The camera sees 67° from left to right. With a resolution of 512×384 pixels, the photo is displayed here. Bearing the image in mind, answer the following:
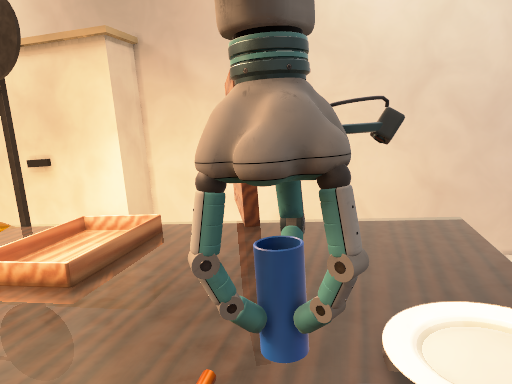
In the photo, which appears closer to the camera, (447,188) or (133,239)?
(133,239)

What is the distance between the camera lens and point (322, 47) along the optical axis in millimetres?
2921

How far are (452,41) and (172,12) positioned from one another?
84.21 inches

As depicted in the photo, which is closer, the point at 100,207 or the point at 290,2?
the point at 290,2

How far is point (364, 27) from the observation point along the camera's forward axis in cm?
283.1

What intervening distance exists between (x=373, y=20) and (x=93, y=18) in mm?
2305

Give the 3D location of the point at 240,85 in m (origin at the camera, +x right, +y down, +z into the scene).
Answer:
(-0.011, -0.076, 0.275)

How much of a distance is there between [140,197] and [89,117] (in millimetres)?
755

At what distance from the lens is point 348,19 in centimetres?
284.5

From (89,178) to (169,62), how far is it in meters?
1.16

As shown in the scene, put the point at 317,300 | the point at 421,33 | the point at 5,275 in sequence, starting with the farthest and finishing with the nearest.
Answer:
the point at 421,33 > the point at 5,275 > the point at 317,300

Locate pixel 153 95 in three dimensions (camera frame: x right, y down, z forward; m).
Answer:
(-0.876, -0.824, 3.298)

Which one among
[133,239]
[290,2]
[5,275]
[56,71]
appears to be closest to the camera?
[290,2]

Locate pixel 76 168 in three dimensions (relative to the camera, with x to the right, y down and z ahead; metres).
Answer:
(-1.459, -0.191, 3.139)

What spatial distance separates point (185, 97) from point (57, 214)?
146.5 cm

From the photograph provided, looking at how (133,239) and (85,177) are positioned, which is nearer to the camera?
(133,239)

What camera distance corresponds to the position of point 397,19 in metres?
2.77

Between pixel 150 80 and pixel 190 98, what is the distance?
1.276ft

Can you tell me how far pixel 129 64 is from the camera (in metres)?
3.20

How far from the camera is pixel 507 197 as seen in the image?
282.2 centimetres

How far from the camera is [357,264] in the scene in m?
0.26

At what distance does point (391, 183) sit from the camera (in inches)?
117.64

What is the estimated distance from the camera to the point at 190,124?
10.730 ft
